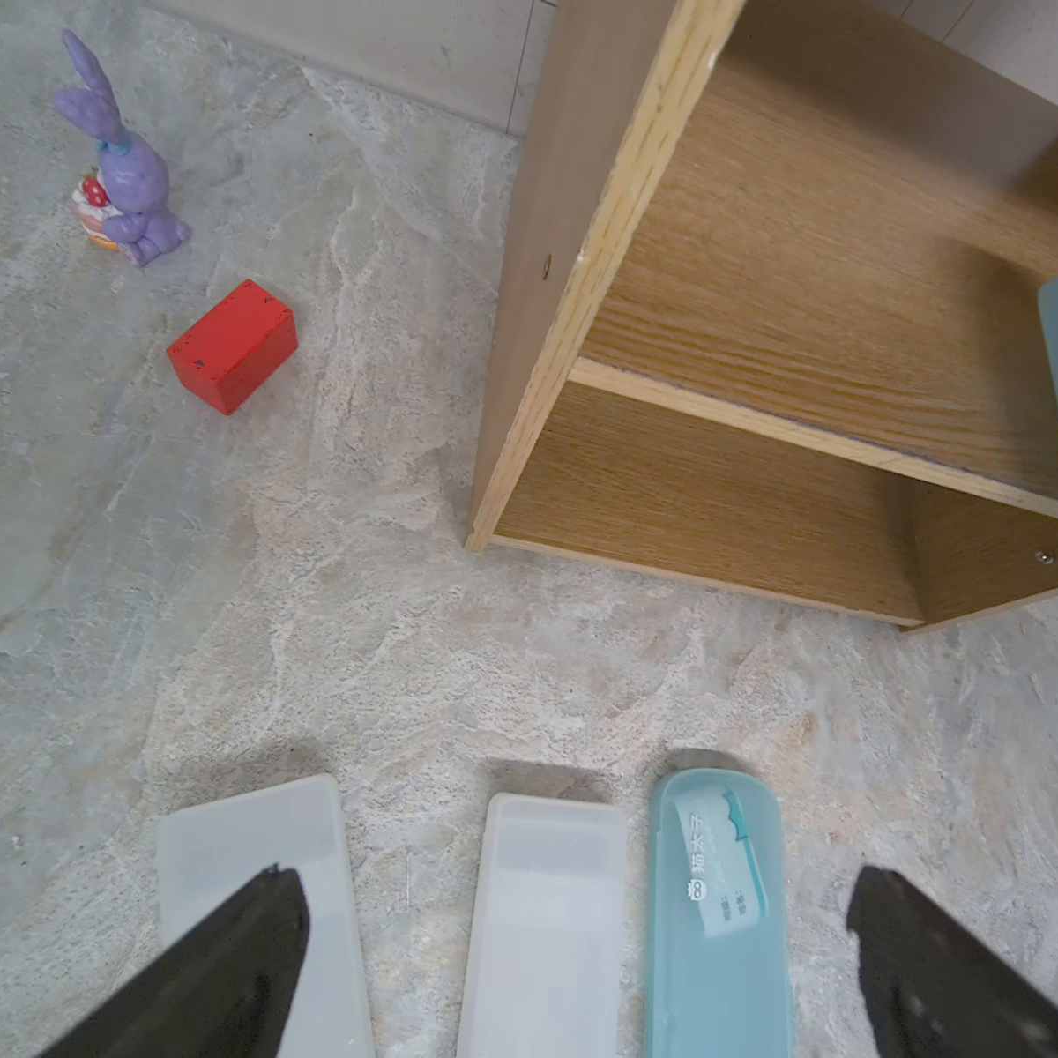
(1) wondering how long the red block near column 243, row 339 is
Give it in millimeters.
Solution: 61 millimeters
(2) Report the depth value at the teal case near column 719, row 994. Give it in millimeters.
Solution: 289 millimeters
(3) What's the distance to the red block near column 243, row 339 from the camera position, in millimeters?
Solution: 297 millimeters
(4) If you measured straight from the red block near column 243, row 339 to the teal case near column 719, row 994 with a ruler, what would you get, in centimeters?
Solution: 38.5 centimeters
